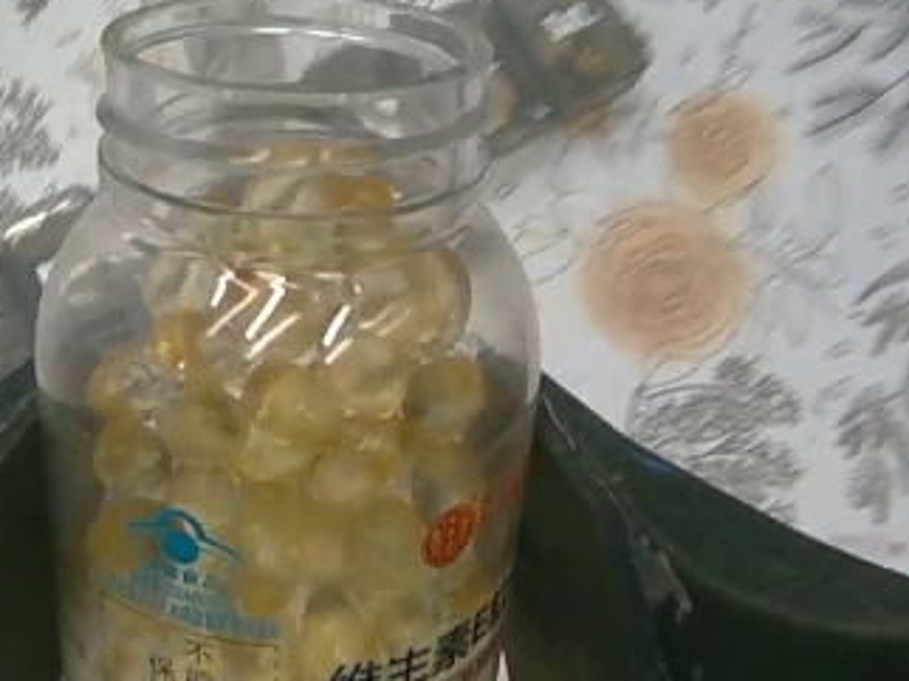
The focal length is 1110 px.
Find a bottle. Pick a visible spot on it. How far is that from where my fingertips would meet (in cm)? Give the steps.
Where the fingertips would meet: pixel (286, 373), depth ≈ 14.9 cm
Bottle: pixel (292, 320), depth ≈ 9.6 cm
Forward = object depth - fingertip depth = 9.6 - 14.9 = -5.3 cm
Right of the fingertips ≈ 0.1 cm
Down from the fingertips ≈ -1.1 cm
Total distance = √(forward² + right² + down²) = √((-5.3)² + 0.1² + (-1.1)²) = 5.4 cm
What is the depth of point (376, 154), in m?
0.091
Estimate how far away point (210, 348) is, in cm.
9.6
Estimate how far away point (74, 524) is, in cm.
10.8
